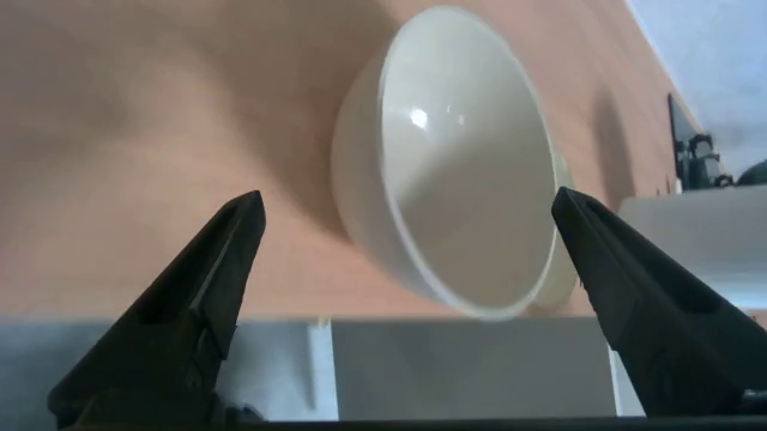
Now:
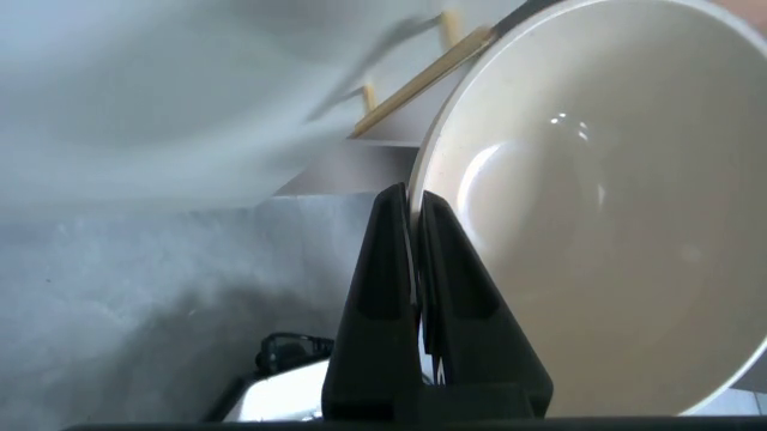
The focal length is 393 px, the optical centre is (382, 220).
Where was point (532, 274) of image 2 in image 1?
out of view
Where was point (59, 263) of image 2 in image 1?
out of view
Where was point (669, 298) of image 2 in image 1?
out of view
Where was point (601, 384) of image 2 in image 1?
out of view
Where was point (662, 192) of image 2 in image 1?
out of view
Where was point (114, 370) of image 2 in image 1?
out of view
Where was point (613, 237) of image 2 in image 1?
out of view
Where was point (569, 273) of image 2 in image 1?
out of view
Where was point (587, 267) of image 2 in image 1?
out of view
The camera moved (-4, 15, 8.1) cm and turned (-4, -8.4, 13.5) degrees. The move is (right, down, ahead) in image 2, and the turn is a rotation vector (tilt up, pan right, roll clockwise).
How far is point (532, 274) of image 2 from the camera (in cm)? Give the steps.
Same point in image 1: out of view, so can't triangulate
Depth by eye ≈ 18.6 cm
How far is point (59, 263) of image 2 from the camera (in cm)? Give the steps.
Same point in image 1: out of view, so can't triangulate
Depth by eye ≈ 62.1 cm
